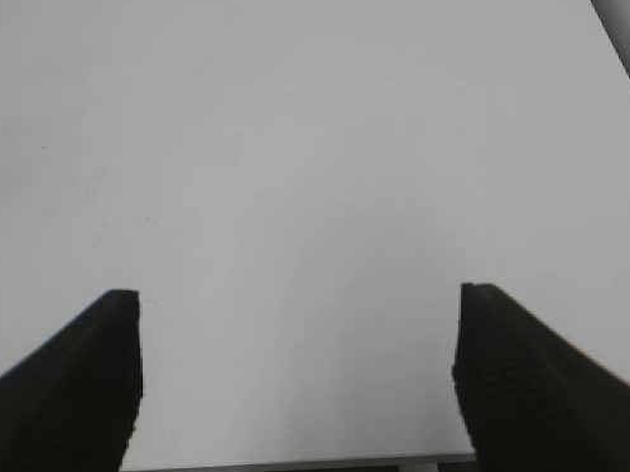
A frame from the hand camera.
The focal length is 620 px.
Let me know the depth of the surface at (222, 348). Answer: 355 millimeters
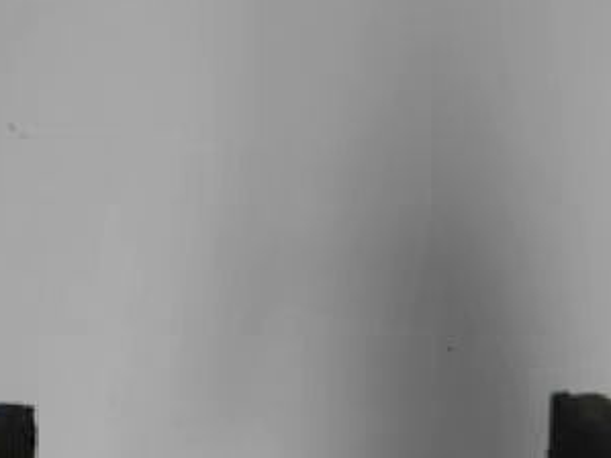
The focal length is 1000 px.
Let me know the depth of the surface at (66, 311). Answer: 334 millimeters
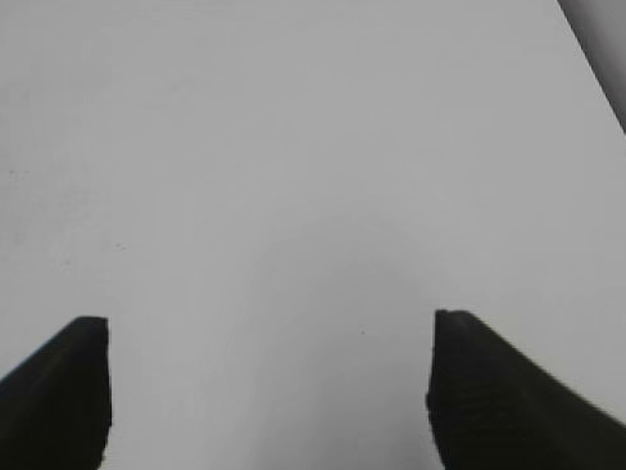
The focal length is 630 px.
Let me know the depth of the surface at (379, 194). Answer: 421 millimeters
